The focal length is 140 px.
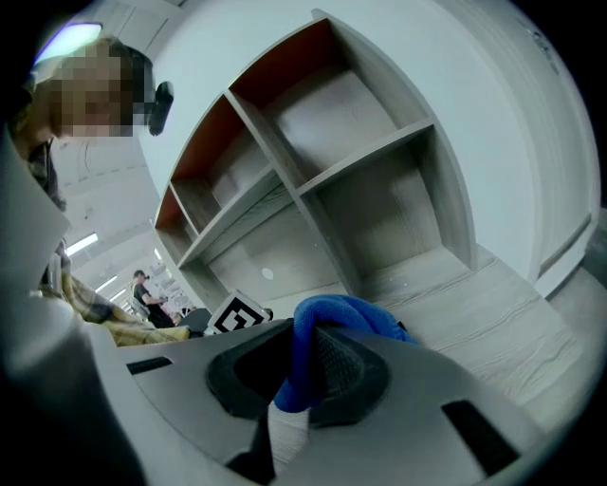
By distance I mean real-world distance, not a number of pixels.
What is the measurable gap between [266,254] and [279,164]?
0.322 meters

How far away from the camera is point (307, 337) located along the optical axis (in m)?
0.087

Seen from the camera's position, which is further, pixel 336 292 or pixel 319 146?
pixel 336 292

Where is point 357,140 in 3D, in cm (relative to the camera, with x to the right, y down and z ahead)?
(12.0, -23.5, 27.1)

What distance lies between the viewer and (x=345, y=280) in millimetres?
267

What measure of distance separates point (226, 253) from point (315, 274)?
371mm

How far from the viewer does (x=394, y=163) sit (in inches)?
10.50

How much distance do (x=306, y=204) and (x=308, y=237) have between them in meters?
0.169

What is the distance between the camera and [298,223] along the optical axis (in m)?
0.394

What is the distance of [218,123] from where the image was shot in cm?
25.8

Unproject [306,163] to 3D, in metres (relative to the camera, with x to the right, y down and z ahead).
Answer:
(0.007, -0.200, 0.324)

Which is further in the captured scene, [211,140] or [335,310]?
[211,140]

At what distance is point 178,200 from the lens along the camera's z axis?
0.330 metres

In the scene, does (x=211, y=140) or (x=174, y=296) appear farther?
(x=174, y=296)

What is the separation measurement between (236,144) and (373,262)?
52.4cm

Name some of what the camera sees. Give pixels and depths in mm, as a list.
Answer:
- cloth (340, 312): 91 mm

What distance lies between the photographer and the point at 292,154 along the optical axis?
323 millimetres

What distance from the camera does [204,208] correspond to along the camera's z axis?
0.396 metres
